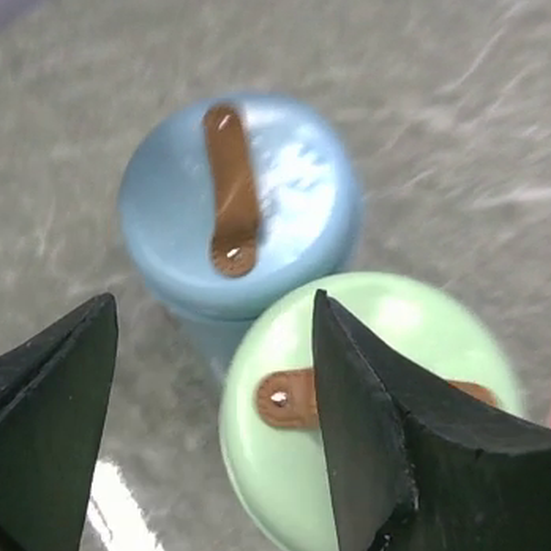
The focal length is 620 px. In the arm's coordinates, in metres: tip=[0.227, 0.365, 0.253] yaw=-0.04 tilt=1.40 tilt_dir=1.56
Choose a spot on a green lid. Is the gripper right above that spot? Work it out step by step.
Green lid: pixel (275, 466)
Where the gripper would land: (259, 395)
Offset right in the image ≈ 0.004 m
Offset up in the image ≈ -0.023 m
Image right, in the arm's axes = (cos(yaw), sin(yaw)) = (cos(-0.04), sin(-0.04)) = (0.999, -0.040)
Image up, in the arm's axes = (-sin(yaw), cos(yaw)) = (0.040, 0.999)
Move = offset right × image right + offset up × image up = 0.004 × (0.999, -0.040) + (-0.023) × (0.040, 0.999) = (0.003, -0.023) m
Target = tip + move = (0.227, 0.365) + (0.003, -0.023) = (0.230, 0.342) m
Length of the move = √(0.003² + (-0.023)²) = 0.023 m
Lined up (within 0.02 m)? 0.023 ≥ 0.02, so no
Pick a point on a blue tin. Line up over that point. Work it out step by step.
Blue tin: pixel (307, 182)
Where the gripper would land: (259, 395)
Offset right in the image ≈ 0.020 m
Offset up in the image ≈ 0.089 m
Image right, in the arm's axes = (cos(yaw), sin(yaw)) = (cos(-0.04), sin(-0.04)) = (0.999, -0.040)
Image up, in the arm's axes = (-sin(yaw), cos(yaw)) = (0.040, 0.999)
Move = offset right × image right + offset up × image up = 0.020 × (0.999, -0.040) + 0.089 × (0.040, 0.999) = (0.024, 0.088) m
Target = tip + move = (0.227, 0.365) + (0.024, 0.088) = (0.251, 0.453) m
Length of the move = √(0.024² + 0.088²) = 0.091 m
Lined up already (within 0.02 m)? 0.091 ≥ 0.02, so no
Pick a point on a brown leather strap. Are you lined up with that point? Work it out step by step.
Brown leather strap: pixel (237, 204)
Where the gripper would land: (259, 395)
Offset right in the image ≈ -0.007 m
Offset up in the image ≈ 0.073 m
Image right, in the arm's axes = (cos(yaw), sin(yaw)) = (cos(-0.04), sin(-0.04)) = (0.999, -0.040)
Image up, in the arm's axes = (-sin(yaw), cos(yaw)) = (0.040, 0.999)
Move = offset right × image right + offset up × image up = -0.007 × (0.999, -0.040) + 0.073 × (0.040, 0.999) = (-0.004, 0.073) m
Target = tip + move = (0.227, 0.365) + (-0.004, 0.073) = (0.223, 0.438) m
Length of the move = √((-0.004)² + 0.073²) = 0.073 m
Lined up (within 0.02 m)? 0.073 ≥ 0.02, so no
